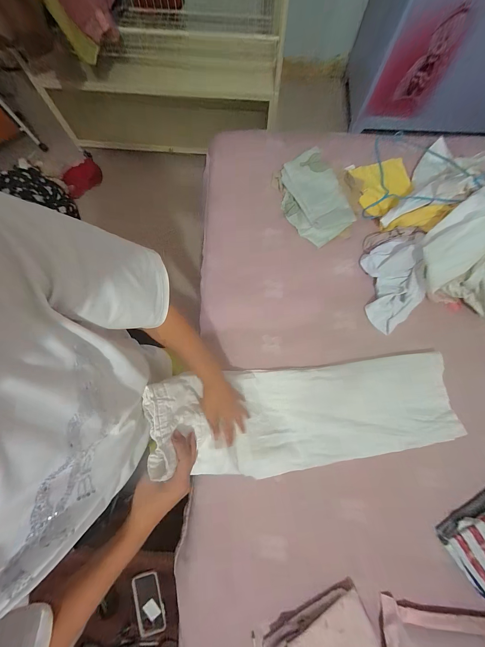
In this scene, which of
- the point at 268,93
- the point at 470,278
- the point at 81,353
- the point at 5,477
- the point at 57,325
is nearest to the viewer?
the point at 5,477

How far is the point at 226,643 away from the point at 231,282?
0.95 metres

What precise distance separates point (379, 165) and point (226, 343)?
766 millimetres

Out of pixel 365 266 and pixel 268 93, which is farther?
pixel 268 93

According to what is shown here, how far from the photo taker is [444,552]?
669 mm

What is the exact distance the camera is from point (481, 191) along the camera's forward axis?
612 mm

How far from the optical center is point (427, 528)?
699 mm

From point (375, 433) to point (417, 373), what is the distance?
223 millimetres

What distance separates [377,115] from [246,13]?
0.85 metres

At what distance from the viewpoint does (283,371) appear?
2.393 ft

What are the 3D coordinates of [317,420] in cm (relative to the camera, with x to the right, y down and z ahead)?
(22.0, 28.5, 72.7)

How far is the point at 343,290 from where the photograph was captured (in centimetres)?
81.2

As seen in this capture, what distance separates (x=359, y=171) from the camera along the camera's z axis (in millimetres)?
815

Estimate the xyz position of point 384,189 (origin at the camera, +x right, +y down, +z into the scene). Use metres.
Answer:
(0.465, -0.439, 0.810)

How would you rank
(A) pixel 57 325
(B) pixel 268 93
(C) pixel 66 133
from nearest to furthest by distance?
(A) pixel 57 325, (B) pixel 268 93, (C) pixel 66 133

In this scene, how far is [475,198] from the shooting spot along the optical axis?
2.016 feet

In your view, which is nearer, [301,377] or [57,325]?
[57,325]

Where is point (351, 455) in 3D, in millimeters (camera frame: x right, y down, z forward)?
(310, 377, 706)

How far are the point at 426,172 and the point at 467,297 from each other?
0.42m

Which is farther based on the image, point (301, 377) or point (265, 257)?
point (265, 257)

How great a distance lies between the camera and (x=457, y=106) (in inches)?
52.12

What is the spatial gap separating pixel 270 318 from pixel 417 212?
1.713 ft

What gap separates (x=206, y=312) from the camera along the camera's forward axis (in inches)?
32.79
